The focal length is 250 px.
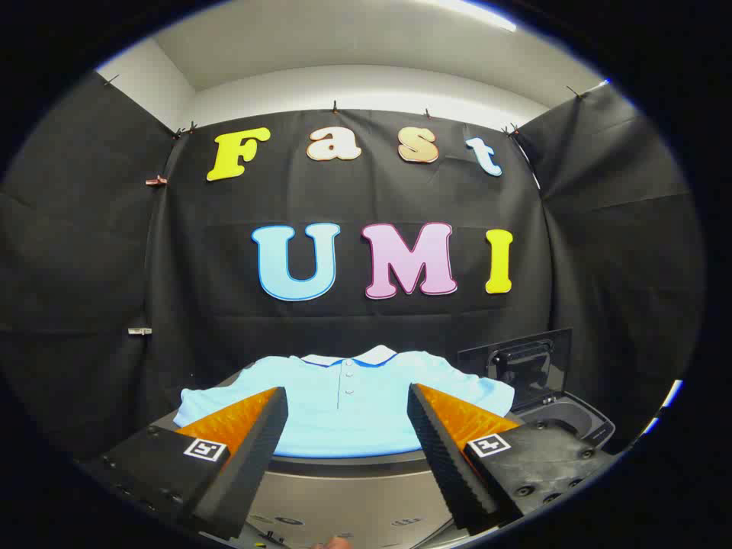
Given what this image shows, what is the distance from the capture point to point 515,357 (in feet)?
1.513

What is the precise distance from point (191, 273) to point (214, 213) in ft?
0.947

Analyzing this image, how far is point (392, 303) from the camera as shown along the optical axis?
916 mm

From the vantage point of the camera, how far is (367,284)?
0.912m

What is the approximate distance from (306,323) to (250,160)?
817 millimetres

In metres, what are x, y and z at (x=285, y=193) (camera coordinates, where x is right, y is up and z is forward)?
(-0.309, 0.369, 0.897)

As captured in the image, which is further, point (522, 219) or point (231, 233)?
point (522, 219)

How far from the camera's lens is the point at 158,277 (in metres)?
0.728

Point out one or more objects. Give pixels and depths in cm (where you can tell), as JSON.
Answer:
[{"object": "grey table", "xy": [349, 489]}, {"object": "small dark washing machine", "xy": [566, 415]}, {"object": "light blue polo shirt", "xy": [346, 408], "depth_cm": 23.8}]

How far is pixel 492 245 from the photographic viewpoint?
99.4 cm

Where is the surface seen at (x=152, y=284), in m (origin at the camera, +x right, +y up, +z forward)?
(-0.826, -0.031, 0.713)

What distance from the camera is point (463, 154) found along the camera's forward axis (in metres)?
1.039

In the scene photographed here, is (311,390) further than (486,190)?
No

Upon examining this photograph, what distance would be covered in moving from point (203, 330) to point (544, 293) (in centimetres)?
153.1

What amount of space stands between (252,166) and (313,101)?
581 mm

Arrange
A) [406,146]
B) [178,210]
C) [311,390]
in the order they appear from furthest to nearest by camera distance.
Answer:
[406,146]
[178,210]
[311,390]

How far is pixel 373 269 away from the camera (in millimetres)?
921

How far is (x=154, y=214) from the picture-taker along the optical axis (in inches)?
29.06
